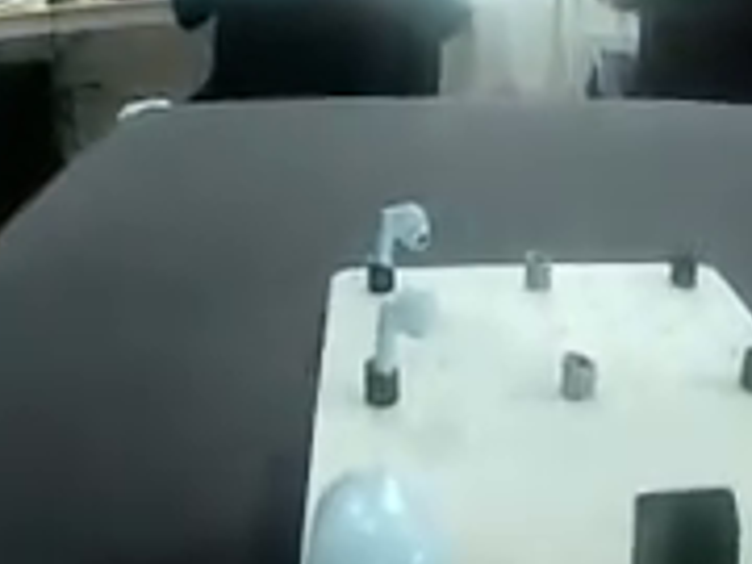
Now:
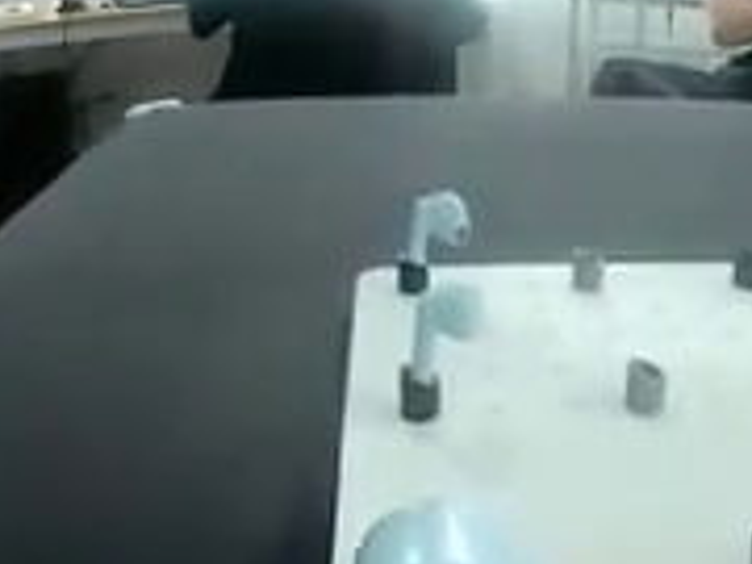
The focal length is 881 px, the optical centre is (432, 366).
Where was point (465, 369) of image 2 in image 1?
[422, 362]
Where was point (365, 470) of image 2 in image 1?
[331, 450]
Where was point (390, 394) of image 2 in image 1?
[356, 384]
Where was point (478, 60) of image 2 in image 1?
[462, 53]
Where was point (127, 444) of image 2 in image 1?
[128, 427]
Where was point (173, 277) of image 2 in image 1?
[165, 276]
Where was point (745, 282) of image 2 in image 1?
[682, 281]
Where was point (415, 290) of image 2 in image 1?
[382, 290]
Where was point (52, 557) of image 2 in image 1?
[67, 523]
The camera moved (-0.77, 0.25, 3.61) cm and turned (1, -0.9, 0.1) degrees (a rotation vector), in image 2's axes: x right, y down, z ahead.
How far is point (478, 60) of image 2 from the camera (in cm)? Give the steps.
Match in image 1: (462, 53)
Lens distortion: too large to triangulate
Depth by eye: about 249.8 cm
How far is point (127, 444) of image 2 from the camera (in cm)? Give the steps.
Match in image 1: (128, 427)
Lens distortion: too large to triangulate
Depth by eye: about 22.7 cm
